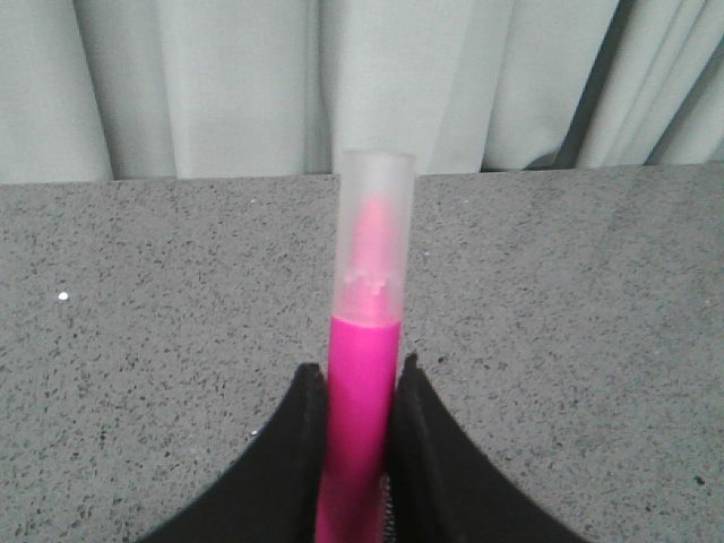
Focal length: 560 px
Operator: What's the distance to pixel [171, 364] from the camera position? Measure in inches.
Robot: 10.9 in.
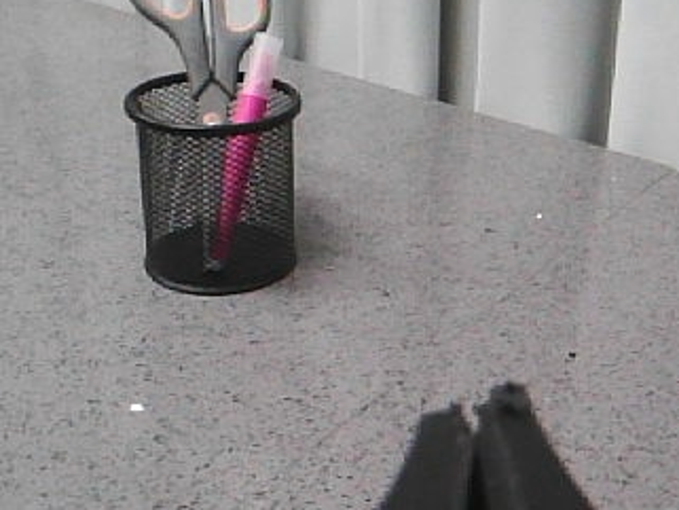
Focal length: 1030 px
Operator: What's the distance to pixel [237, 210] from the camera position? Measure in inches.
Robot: 21.7 in.
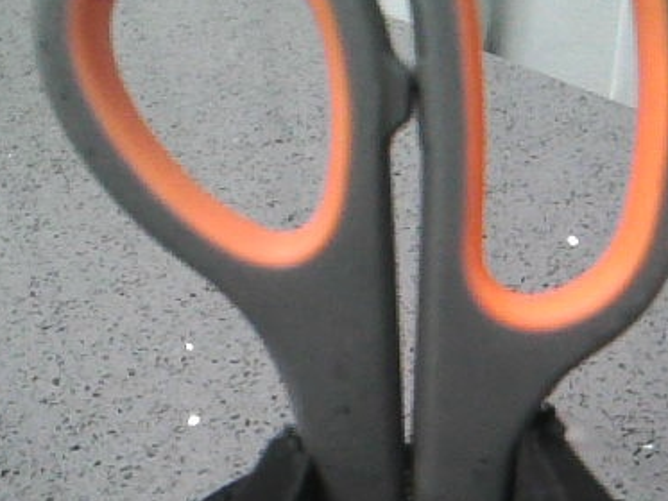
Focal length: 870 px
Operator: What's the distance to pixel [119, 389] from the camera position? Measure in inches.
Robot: 11.7 in.
